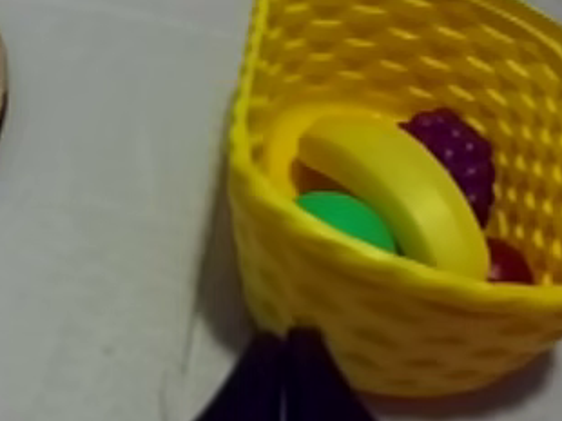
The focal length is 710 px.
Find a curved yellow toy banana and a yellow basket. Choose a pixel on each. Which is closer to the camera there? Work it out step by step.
Curved yellow toy banana: at (358, 149), depth ≈ 31.6 cm
Yellow basket: at (383, 33), depth ≈ 39.5 cm
Compare the depths: 31.6 < 39.5
Closer: curved yellow toy banana
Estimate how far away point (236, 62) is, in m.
0.43
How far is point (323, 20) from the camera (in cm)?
38.1
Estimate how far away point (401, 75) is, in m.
0.41
